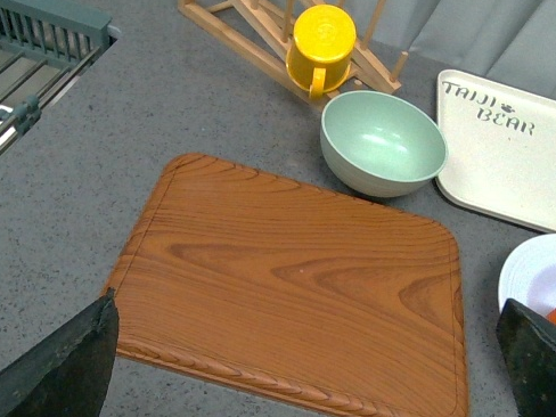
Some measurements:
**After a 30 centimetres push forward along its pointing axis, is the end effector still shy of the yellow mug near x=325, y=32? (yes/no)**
yes

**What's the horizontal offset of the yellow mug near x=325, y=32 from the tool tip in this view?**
Best guess: 5.6 centimetres right.

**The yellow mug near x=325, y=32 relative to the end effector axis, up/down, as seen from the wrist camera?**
It's 0.9 centimetres up.

